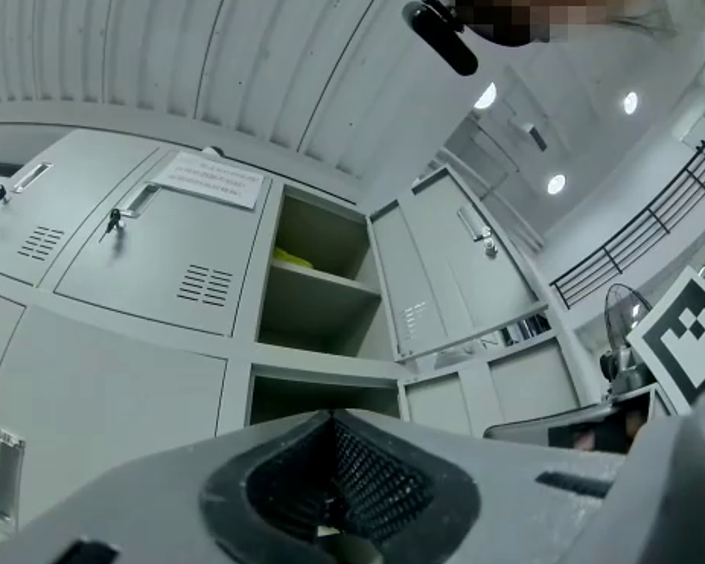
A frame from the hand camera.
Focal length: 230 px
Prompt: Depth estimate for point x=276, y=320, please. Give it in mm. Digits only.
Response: 595

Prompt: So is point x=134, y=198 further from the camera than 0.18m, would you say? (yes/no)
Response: yes

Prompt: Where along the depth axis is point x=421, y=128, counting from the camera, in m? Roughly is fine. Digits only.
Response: 1.23

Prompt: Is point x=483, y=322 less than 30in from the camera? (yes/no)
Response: yes

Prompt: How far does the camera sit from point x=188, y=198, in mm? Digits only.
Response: 362

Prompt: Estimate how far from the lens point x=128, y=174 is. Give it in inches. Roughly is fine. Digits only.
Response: 12

